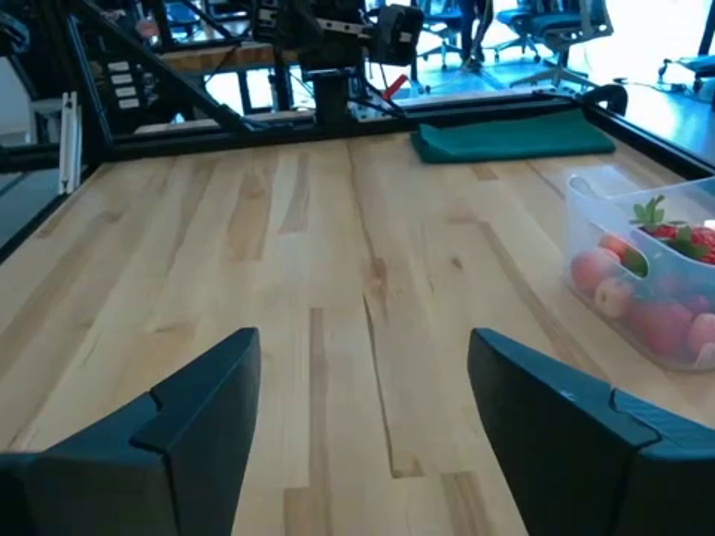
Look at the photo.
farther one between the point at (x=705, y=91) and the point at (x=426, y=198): point at (x=705, y=91)
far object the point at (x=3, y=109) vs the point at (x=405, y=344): point at (x=3, y=109)
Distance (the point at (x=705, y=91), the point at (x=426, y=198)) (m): 4.075
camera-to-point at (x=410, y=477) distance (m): 0.254
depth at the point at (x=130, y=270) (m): 0.448
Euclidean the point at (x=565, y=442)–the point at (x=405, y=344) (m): 0.267
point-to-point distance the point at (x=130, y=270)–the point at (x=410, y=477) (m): 0.329
